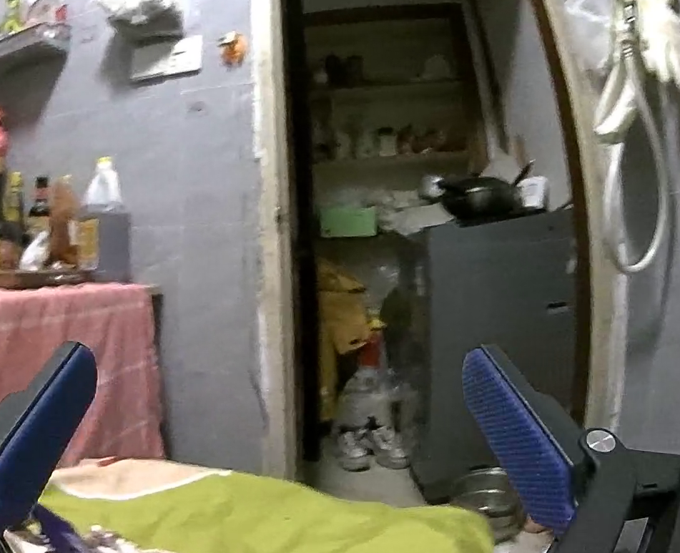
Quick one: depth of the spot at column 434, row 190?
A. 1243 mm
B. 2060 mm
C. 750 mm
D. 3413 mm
B
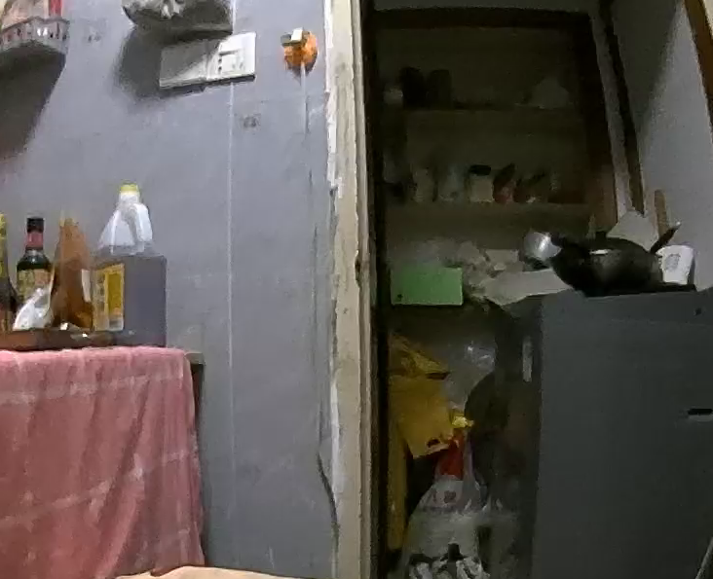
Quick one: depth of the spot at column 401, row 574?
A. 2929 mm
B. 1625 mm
B
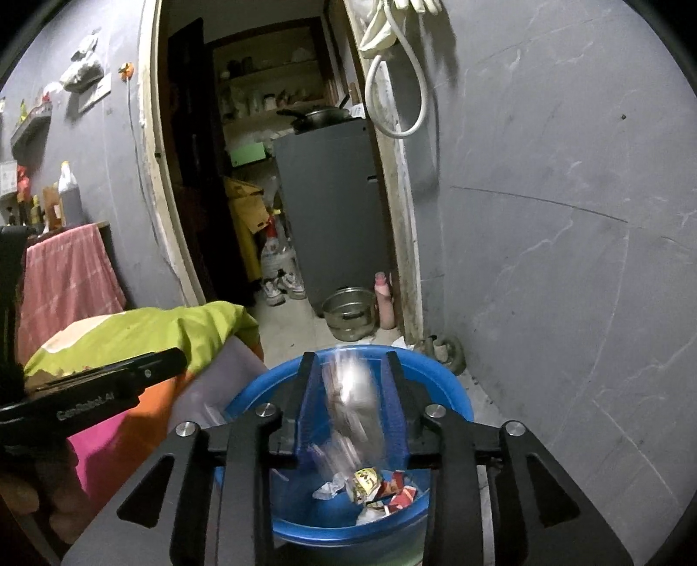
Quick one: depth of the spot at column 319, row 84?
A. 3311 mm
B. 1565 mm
B
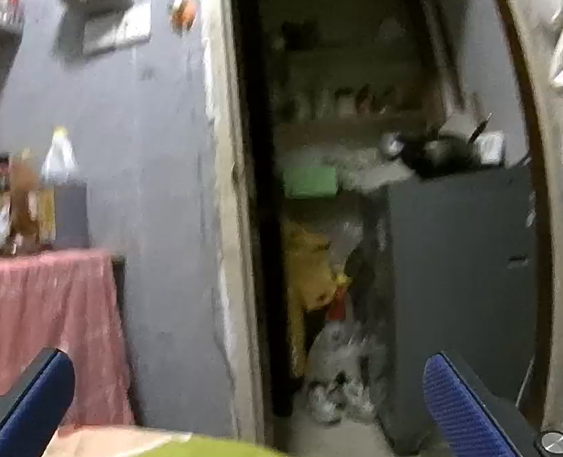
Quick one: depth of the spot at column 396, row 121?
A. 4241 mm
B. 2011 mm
B
